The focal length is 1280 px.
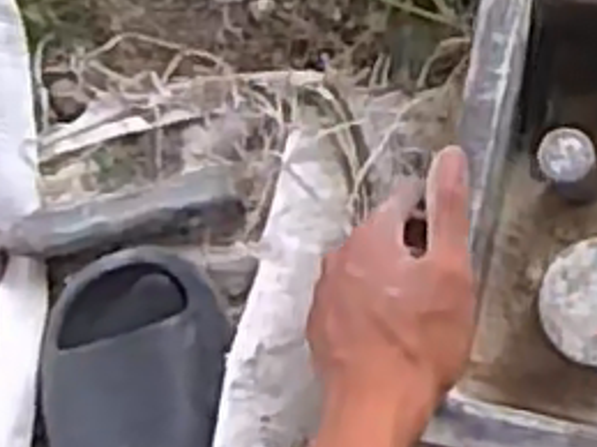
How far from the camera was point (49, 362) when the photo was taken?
2.414ft

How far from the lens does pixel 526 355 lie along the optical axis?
0.654 meters

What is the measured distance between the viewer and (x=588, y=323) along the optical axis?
575 mm

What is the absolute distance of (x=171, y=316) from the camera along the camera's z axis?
709mm

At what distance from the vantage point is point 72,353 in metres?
0.723

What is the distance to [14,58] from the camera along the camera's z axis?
2.493 ft

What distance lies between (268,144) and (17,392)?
7.73 inches

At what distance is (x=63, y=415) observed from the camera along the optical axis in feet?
2.344

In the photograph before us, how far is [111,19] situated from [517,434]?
1.151 feet

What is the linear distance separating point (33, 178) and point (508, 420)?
0.330 metres

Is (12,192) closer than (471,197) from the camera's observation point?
No

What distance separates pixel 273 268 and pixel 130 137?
0.121m

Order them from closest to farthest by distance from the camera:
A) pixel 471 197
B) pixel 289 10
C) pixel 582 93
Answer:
pixel 471 197, pixel 582 93, pixel 289 10

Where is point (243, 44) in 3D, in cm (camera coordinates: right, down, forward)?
(-3.1, -10.2, 74.6)

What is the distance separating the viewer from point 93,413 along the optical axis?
27.52 inches

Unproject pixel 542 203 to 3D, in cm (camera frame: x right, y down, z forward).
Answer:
(12.7, -1.0, 66.3)

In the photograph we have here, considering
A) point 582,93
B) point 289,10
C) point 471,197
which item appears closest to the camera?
point 471,197

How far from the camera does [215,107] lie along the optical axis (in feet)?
2.445

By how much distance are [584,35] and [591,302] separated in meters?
0.177

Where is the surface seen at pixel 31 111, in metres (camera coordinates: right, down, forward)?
(-0.152, -0.064, 0.764)

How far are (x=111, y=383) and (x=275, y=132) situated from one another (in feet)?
0.544
